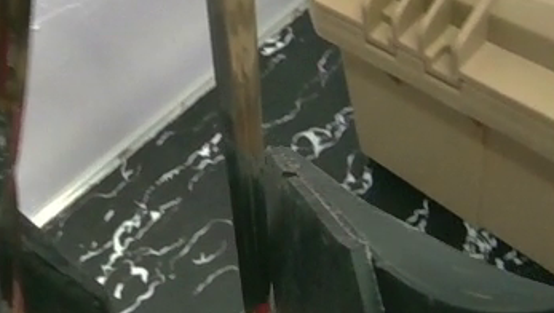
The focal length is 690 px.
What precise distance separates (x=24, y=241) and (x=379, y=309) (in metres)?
0.10

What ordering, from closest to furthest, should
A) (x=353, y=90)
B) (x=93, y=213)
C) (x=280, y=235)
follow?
(x=280, y=235)
(x=353, y=90)
(x=93, y=213)

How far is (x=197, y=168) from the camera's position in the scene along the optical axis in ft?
1.88

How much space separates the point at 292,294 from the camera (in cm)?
12.3

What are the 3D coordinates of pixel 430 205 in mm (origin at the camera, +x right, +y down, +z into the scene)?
(105, 33, 523)

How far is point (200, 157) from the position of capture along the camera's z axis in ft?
1.90

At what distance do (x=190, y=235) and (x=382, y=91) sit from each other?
7.23 inches

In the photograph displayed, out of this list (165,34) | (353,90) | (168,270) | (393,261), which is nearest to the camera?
(393,261)

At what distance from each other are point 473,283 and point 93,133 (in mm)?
551

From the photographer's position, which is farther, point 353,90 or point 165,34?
point 165,34

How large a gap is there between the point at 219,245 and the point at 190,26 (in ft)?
0.74

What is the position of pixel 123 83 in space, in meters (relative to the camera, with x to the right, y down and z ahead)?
(-0.139, -0.065, 0.612)

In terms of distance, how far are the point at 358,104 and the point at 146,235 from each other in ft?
0.62

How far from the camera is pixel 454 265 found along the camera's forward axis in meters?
0.09

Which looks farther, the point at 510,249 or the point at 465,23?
the point at 510,249

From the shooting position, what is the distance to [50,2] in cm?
51.6

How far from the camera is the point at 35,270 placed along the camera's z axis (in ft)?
0.51

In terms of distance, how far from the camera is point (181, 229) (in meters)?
0.54

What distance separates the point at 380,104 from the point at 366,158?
0.09m

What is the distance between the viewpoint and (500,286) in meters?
0.08

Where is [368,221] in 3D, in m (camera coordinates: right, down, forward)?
(0.012, 0.009, 0.104)

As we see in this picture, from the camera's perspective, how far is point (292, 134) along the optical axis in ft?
1.90

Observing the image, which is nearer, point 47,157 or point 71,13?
point 71,13
